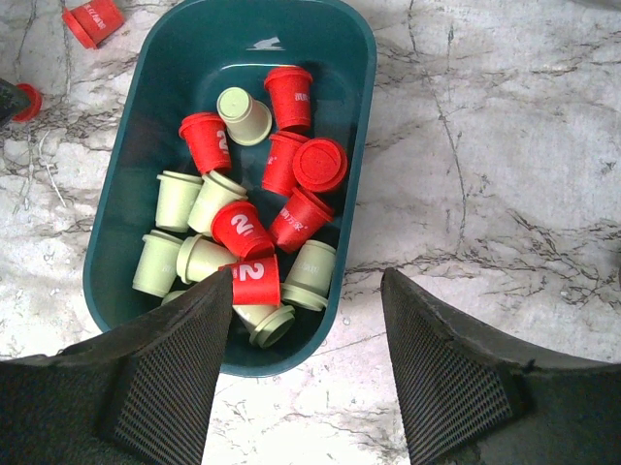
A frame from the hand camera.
The point at (336, 444) appears at a camera distance of 25.9 cm.
The direct distance between the point at (100, 156) and the point at (53, 77) works out to 10.3 cm.
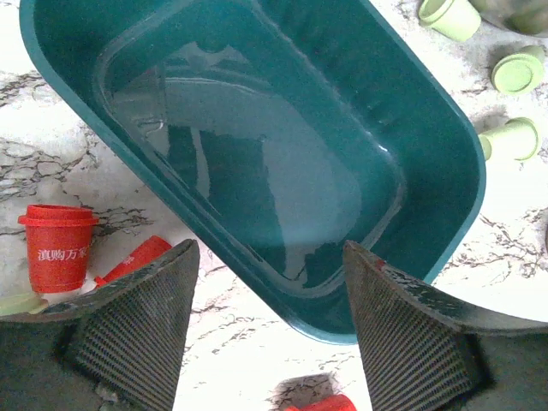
The point at (341, 144) appears at a camera distance of 24.8 cm.
The direct distance between the point at (301, 57) and the point at (341, 144) works out to 7.0 cm.
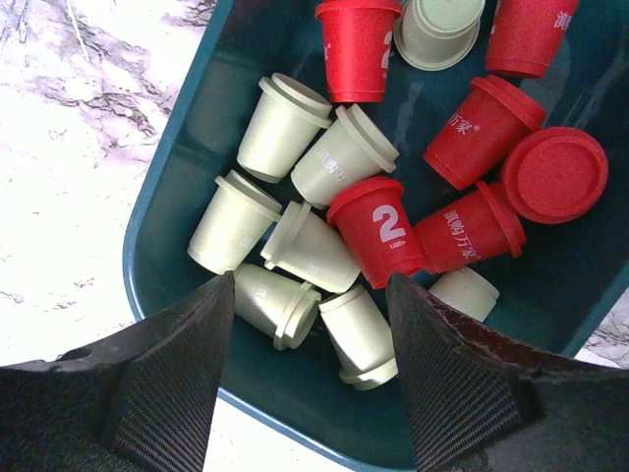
The point at (432, 169) appears at a camera distance of 18.9 cm.
The direct distance between the point at (475, 259) and the point at (546, 338) works out to 4.2 cm.
